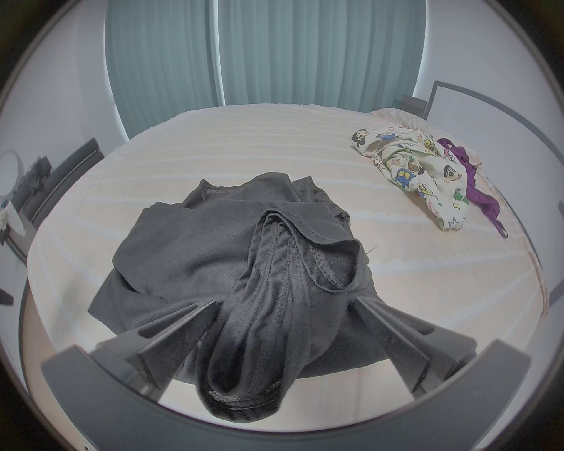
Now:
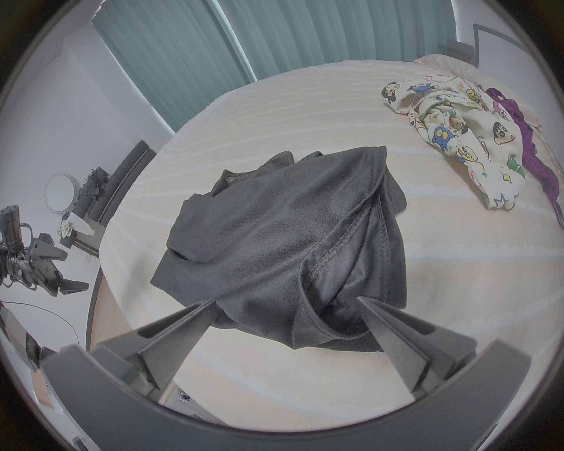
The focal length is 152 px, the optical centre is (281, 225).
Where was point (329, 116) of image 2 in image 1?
[304, 149]
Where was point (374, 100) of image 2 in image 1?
[342, 142]
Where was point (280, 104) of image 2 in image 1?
[255, 130]
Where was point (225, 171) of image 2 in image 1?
[203, 181]
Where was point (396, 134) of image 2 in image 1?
[365, 172]
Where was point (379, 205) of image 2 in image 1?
moved
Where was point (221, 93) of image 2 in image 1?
[187, 109]
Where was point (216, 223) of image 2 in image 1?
[199, 238]
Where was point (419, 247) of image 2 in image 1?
[401, 261]
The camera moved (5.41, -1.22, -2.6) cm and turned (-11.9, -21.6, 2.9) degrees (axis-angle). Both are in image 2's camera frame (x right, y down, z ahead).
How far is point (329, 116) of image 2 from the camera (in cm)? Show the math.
Match in image 1: (304, 149)
Lens distortion: too large to triangulate
Depth ≈ 27.4 cm
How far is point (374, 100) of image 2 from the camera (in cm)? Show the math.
Match in image 1: (342, 142)
Lens distortion: too large to triangulate
Depth ≈ 26.2 cm
